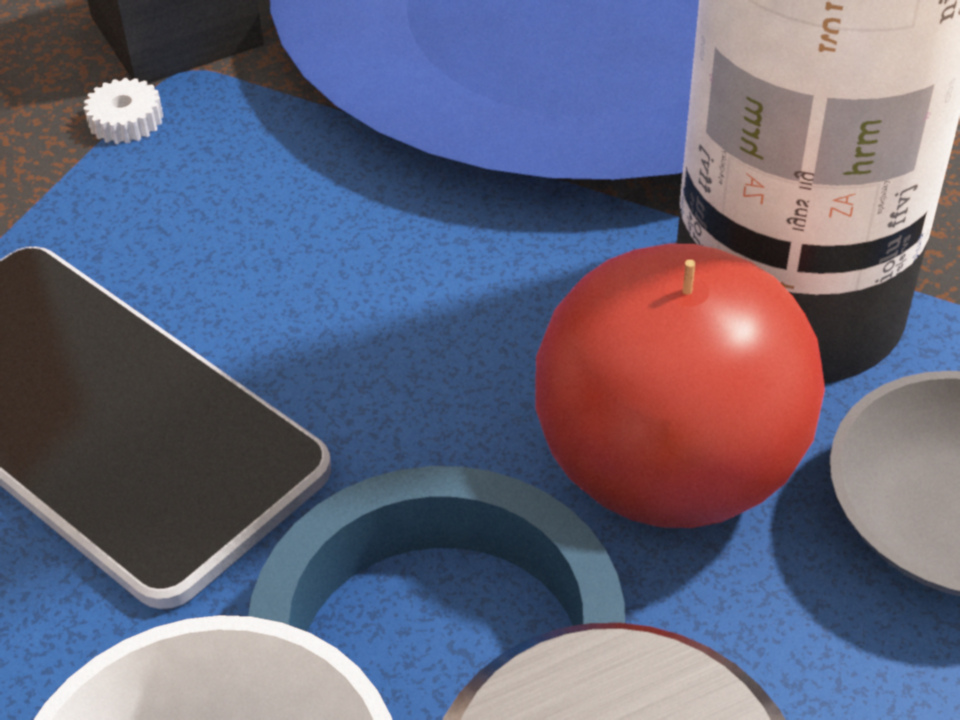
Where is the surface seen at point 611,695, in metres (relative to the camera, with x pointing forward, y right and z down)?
(0.281, 0.023, 0.059)

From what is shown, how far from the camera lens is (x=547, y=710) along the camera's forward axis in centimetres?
27.9

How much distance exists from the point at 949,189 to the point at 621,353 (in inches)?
7.82

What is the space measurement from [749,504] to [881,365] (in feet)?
0.31

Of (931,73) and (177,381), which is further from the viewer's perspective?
(177,381)

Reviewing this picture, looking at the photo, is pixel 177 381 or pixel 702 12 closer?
pixel 702 12

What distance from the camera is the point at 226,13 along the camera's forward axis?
599 millimetres

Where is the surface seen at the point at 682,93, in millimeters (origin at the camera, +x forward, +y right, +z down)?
(585, 75, -98)

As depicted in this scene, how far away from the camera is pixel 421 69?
0.59 m

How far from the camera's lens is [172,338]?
0.50m

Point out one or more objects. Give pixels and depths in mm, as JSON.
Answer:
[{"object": "phone", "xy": [136, 436], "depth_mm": 473}]

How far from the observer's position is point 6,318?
0.51m

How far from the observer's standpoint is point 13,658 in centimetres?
43.1

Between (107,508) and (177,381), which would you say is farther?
(177,381)

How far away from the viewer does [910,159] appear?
0.43 m

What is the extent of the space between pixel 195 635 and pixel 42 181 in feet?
0.98

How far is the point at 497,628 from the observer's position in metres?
0.43

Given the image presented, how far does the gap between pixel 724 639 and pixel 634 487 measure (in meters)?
0.05
